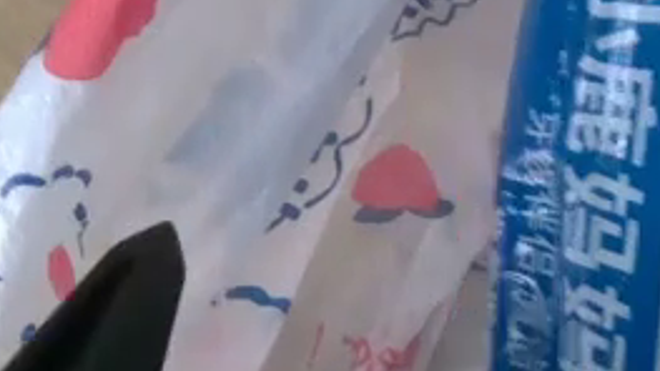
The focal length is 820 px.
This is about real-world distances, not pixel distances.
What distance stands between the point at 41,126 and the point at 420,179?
0.373 feet

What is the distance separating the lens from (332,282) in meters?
0.233

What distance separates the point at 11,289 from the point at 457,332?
0.124 meters

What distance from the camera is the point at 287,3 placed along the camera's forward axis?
150 mm

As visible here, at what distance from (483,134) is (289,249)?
0.060 metres

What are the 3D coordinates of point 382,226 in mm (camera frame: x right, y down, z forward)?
(15, 12, 233)

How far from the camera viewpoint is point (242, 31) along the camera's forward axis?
0.147 m

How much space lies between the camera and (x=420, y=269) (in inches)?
9.14

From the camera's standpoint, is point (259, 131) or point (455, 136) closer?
point (259, 131)

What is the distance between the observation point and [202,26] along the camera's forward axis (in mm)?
143

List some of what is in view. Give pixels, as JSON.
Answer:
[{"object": "blue-and-white packet", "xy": [638, 214]}]

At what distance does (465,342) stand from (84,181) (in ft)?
0.401

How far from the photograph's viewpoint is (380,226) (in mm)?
234

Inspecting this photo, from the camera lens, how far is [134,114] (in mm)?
145

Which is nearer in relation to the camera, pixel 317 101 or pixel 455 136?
pixel 317 101

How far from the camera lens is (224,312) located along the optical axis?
211 mm

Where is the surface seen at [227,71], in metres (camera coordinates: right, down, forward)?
(-0.017, -0.020, 0.151)
